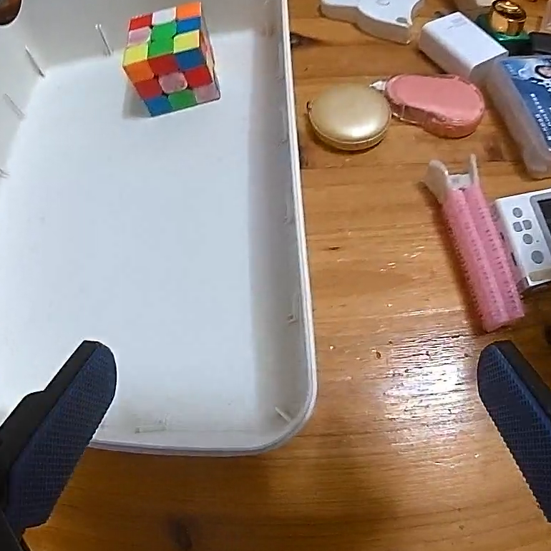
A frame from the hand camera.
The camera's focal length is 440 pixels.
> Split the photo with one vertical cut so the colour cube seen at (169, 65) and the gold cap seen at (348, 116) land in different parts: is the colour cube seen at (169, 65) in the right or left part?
Left.
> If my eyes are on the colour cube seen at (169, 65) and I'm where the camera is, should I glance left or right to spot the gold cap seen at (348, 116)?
Right.
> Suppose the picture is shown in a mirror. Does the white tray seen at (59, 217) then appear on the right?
Yes.
